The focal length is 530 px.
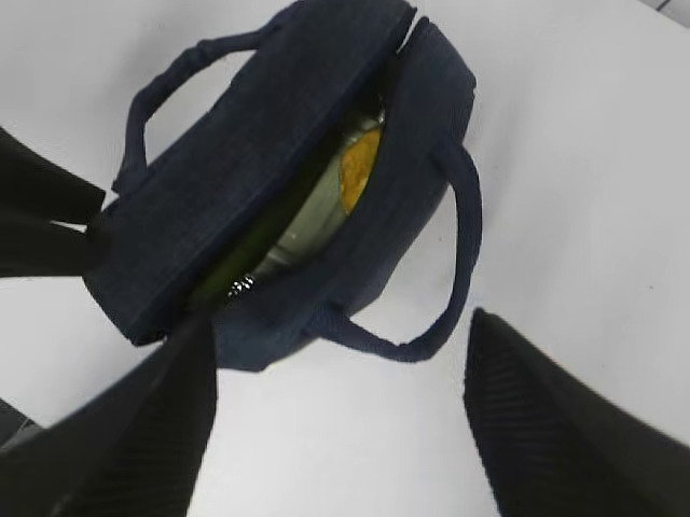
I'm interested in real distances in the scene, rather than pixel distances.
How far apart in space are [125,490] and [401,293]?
14.46 inches

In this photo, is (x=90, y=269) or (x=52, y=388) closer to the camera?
(x=90, y=269)

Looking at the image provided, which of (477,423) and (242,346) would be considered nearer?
(477,423)

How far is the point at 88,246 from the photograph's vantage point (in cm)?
23.8

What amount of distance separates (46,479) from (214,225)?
172 mm

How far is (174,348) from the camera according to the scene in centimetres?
9.9

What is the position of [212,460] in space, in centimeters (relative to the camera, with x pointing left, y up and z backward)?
(10.4, -17.2, -41.3)

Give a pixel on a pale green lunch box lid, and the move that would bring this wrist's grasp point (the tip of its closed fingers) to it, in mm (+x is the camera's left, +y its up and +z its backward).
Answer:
(307, 232), offset (17, 29, -125)

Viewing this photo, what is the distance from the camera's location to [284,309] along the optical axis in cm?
23.7

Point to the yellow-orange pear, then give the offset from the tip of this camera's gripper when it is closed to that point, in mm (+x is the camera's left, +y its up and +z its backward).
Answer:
[358, 171], offset (-6, 57, -131)

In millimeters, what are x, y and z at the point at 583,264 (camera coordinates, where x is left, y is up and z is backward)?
(-192, -21, -433)

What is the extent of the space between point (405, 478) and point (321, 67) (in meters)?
0.318

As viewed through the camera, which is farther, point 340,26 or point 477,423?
point 340,26

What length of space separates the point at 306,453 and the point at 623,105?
1.273 feet

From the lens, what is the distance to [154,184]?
9.32 inches

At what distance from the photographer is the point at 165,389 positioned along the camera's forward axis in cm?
8.8

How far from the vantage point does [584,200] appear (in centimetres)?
44.0

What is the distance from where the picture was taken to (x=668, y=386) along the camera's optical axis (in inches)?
16.46

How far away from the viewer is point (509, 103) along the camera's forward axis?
45.3cm
